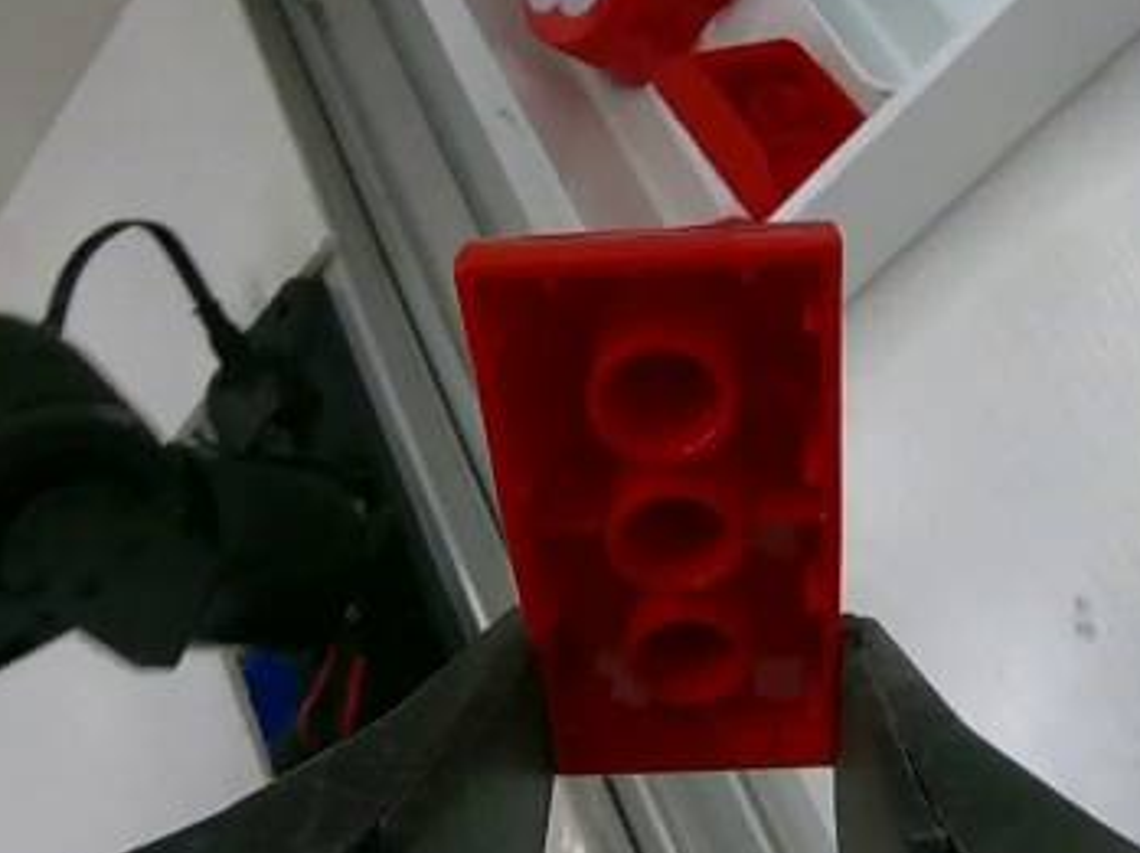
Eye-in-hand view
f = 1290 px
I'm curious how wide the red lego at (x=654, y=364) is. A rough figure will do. Best guess: 3 centimetres.
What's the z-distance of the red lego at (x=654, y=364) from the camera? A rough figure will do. It's roughly 11 centimetres from the lens.
